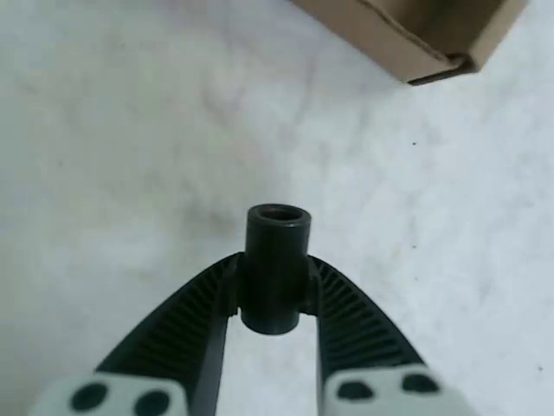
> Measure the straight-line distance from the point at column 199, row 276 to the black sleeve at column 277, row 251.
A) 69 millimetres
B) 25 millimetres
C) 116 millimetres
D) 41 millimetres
B
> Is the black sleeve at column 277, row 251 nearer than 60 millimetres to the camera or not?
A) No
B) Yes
A
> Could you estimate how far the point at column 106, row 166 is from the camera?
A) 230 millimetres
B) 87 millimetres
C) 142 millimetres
C
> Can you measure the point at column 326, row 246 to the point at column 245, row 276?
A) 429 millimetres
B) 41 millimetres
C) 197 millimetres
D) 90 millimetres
B
